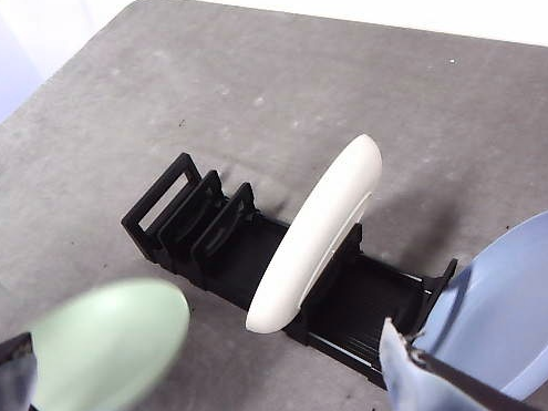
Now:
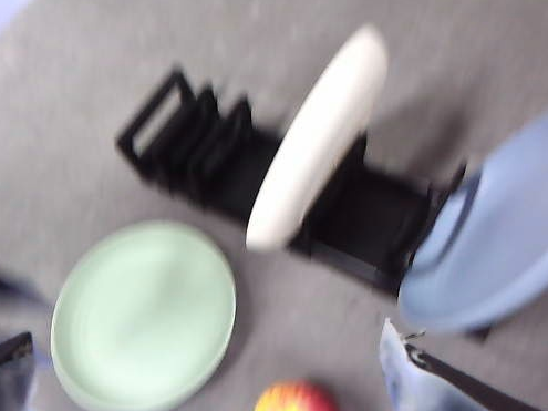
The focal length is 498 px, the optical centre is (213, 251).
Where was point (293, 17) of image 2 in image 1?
[295, 109]
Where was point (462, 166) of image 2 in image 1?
[452, 264]
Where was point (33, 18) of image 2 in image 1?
[52, 96]
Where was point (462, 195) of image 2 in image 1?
[453, 290]
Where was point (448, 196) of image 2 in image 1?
[441, 290]
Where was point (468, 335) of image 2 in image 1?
out of view
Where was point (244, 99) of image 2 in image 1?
[246, 187]
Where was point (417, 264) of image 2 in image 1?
hidden
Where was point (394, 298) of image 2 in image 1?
hidden
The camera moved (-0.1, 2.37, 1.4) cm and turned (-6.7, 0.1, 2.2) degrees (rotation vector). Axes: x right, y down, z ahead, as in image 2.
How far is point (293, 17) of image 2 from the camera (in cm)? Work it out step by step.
Match in image 1: (295, 109)
Lens distortion: small
Corrected for the turn = (295, 109) rotated by (6.7, -0.1, -2.2) degrees = (291, 40)
Parallax in y = 40 - 17 = 23 px
Pixels from centre = 40 - 251 = -211 px
Depth = (focal length * move down - pixels from centre * move ahead) / parallax = (498 * 2.37 - (-211) * 1.4) / 23 = (1180.26 - (-295.4)) / 23 = 1475.66 / 23 = 64.2 cm
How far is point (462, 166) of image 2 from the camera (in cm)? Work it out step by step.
Match in image 1: (452, 264)
Lens distortion: small
Corrected for the turn = (452, 264) rotated by (6.7, -0.1, -2.2) degrees = (451, 196)
Parallax in y = 196 - 166 = 30 px
Pixels from centre = 196 - 251 = -55 px
Depth = (focal length * move down - pixels from centre * move ahead) / parallax = (498 * 2.37 - (-55) * 1.4) / 30 = (1180.26 - (-77)) / 30 = 1257.26 / 30 = 41.9 cm
